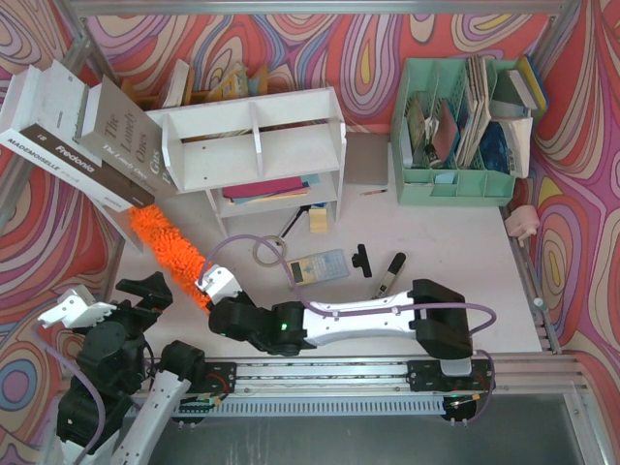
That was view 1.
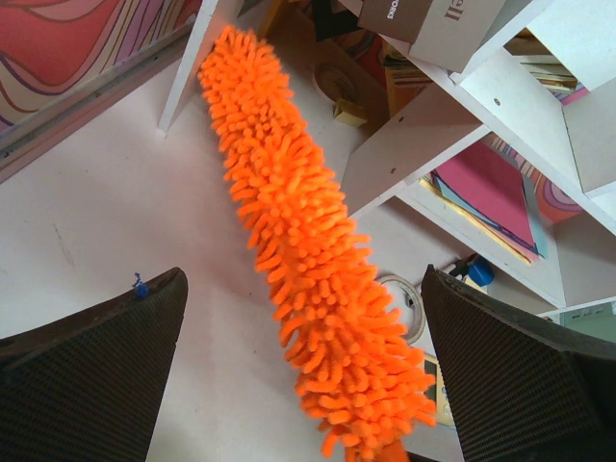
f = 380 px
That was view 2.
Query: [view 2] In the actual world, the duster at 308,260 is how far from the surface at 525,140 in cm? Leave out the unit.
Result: 22.7
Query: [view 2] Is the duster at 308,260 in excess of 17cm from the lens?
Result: Yes
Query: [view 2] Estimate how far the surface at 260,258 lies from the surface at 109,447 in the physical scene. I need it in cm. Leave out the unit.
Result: 20.8
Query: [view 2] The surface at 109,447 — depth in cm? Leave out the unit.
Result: 9.3
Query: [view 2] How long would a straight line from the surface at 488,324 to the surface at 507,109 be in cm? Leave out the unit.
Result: 31.6
